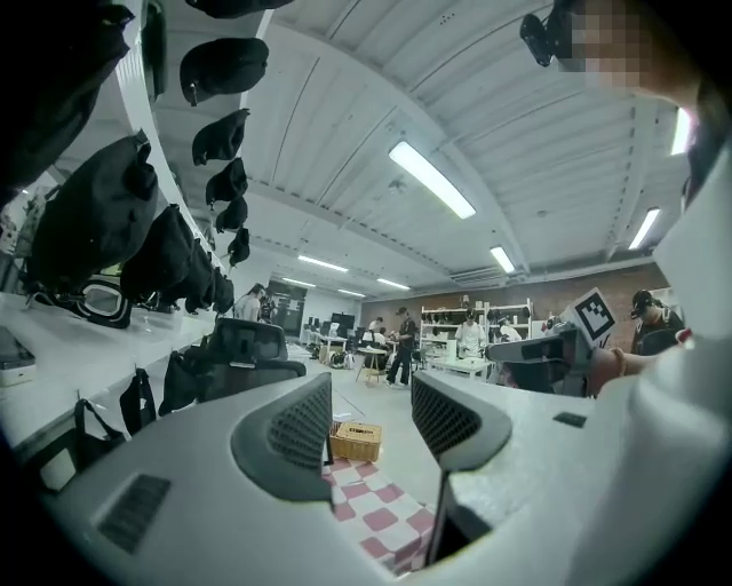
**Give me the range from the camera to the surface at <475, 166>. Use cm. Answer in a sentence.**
Along the camera's viewing axis, the surface at <475, 166> is 142 cm out.

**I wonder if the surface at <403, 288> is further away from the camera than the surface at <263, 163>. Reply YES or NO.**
YES

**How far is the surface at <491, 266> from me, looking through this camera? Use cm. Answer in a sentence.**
Looking through the camera, the surface at <491, 266> is about 366 cm away.

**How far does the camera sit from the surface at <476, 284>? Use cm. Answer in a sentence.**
The distance from the camera to the surface at <476, 284> is 415 cm.

